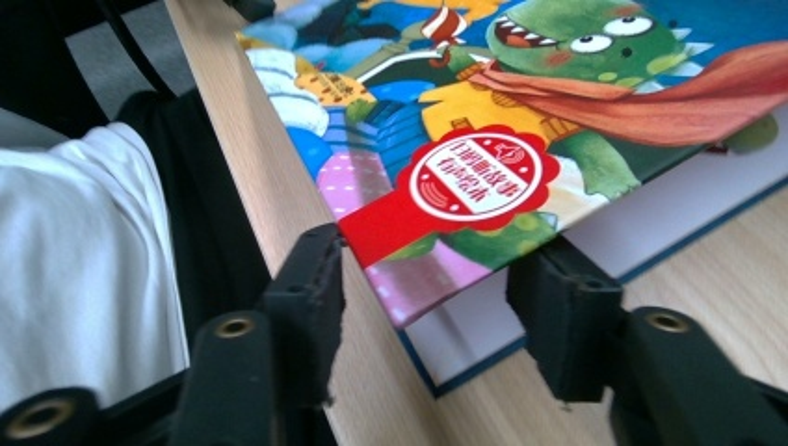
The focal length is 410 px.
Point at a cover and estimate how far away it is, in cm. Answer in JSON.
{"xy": [482, 116], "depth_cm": 10.7}
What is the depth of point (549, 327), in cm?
7.6
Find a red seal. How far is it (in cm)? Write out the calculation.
Pixel: (474, 179)
Edge pixels: (350, 242), (545, 145)
Size in pixels = sqrt((545 - 350)^2 + (242 - 145)^2) = 218 px
Physical size ≈ 5.0 cm
Distance from the camera = focal length * physical size / size in pixels = 410 * 5.0 / 218 = 9.4 cm
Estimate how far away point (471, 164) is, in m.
0.096
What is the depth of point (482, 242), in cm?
8.2
